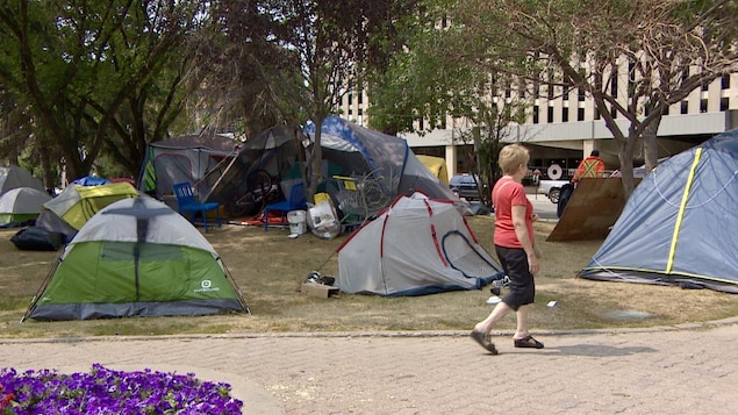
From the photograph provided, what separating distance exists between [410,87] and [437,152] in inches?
1585

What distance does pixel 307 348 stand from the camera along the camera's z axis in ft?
19.9

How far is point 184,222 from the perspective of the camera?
8156 millimetres

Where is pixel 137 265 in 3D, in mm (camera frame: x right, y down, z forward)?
(-2601, 653, 7727)

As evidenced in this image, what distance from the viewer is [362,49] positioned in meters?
13.6

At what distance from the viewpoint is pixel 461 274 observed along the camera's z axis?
29.3 feet

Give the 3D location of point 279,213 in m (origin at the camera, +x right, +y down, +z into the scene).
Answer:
(-2.07, 0.13, 15.89)

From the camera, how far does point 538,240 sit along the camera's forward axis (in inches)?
531

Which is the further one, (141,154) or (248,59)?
(141,154)

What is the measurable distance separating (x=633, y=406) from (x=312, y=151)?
11.5 metres

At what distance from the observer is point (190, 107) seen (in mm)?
15695

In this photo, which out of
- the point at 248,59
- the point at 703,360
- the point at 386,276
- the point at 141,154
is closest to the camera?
the point at 703,360

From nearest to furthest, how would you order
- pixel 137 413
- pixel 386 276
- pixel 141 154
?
pixel 137 413 < pixel 386 276 < pixel 141 154

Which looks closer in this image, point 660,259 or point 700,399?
point 700,399

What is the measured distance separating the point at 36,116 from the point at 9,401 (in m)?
20.8

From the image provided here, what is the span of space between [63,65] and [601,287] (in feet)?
46.1

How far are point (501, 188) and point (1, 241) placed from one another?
500 inches

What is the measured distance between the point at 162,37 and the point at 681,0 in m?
12.9

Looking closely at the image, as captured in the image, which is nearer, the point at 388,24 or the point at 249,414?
the point at 249,414

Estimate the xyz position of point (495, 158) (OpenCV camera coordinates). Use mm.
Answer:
(3938, -1517, 21359)

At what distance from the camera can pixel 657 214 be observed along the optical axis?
9.23 meters

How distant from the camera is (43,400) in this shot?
13.7 feet

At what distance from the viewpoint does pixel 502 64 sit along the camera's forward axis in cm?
1319
